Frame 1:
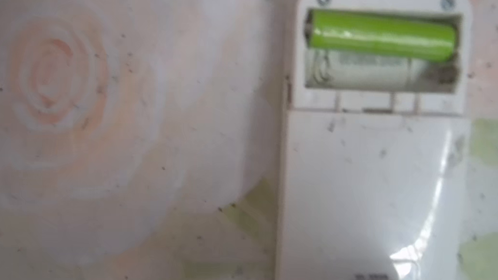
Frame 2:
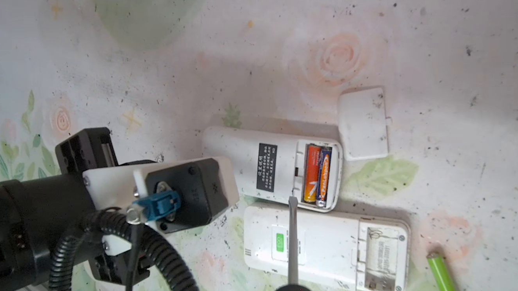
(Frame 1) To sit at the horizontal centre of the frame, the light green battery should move left.
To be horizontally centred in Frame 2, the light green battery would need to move left.
